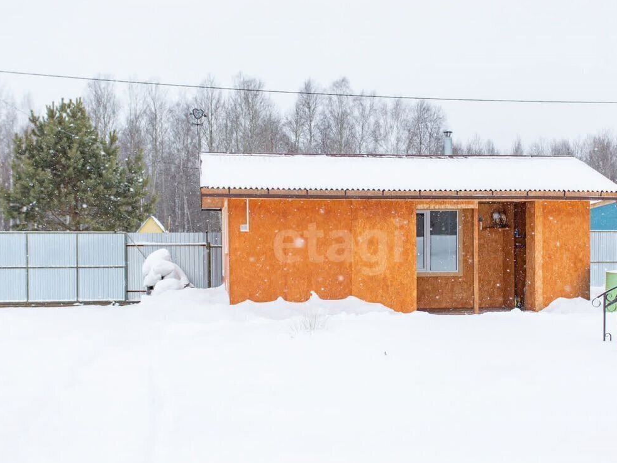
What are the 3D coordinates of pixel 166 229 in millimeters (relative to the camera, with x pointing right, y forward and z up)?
(-8210, 32797, 94)

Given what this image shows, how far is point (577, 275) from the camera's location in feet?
36.5

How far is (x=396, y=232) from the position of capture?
10904 mm

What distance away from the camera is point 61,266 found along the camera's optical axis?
1399cm

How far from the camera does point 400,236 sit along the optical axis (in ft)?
35.8

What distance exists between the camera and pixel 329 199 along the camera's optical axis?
10.4 meters

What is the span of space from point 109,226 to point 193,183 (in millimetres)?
15879

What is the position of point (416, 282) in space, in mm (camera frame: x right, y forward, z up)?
(2293, 11648, -1086)

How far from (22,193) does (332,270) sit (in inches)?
530

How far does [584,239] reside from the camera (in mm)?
11181

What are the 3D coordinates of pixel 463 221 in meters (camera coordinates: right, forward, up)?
(3.39, 11.93, 0.23)

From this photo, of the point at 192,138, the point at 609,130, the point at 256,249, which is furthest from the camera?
the point at 609,130

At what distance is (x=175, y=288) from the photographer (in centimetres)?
1317

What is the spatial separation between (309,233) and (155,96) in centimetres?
3091

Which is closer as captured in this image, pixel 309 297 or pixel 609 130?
pixel 309 297

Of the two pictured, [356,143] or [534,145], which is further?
[534,145]

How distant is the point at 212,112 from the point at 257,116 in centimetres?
332

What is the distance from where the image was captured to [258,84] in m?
39.9

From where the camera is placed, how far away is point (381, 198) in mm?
10512

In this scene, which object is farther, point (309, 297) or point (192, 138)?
point (192, 138)

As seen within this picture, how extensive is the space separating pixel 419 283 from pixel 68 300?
861 centimetres

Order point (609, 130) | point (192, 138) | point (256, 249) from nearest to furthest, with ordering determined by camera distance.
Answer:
point (256, 249) < point (192, 138) < point (609, 130)

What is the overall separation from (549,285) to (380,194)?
404 cm
